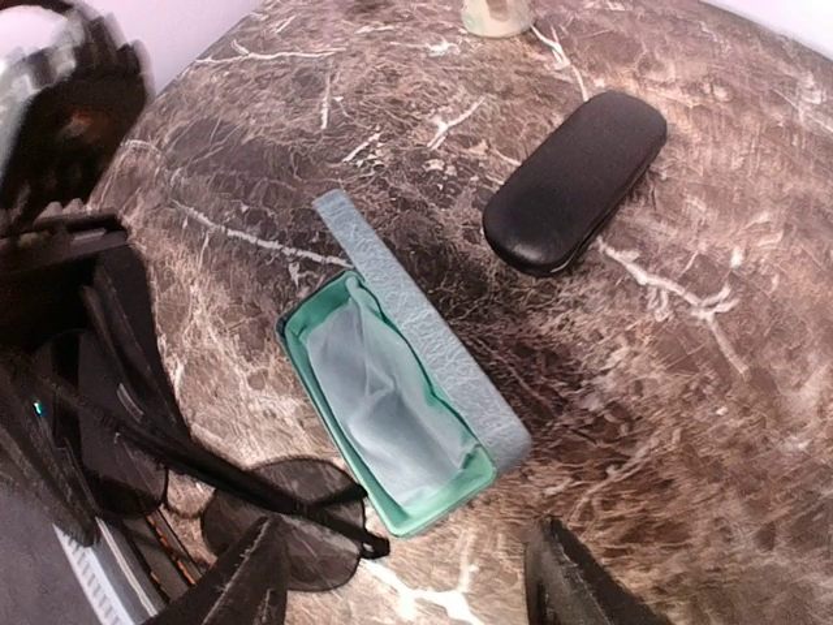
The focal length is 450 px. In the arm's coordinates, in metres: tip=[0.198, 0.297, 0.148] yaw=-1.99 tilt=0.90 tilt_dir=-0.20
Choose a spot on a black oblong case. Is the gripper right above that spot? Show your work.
Black oblong case: at (542, 218)
Going straight down, the gripper lands at: (478, 517)
Error right in the image ≈ 0.051 m
Error up in the image ≈ 0.159 m
Image right, in the arm's axes = (cos(yaw), sin(yaw)) = (cos(-1.99), sin(-1.99)) = (-0.407, -0.913)
Image up, in the arm's axes = (-sin(yaw), cos(yaw)) = (0.913, -0.407)
Move = error right × image right + error up × image up = 0.051 × (-0.407, -0.913) + 0.159 × (0.913, -0.407) = (0.124, -0.111) m
New position = tip + move = (0.198, 0.297) + (0.124, -0.111) = (0.322, 0.186) m
Distance to move = √(0.124² + (-0.111)²) = 0.166 m
Lined up (within 0.02 m)? 0.166 ≥ 0.02, so no
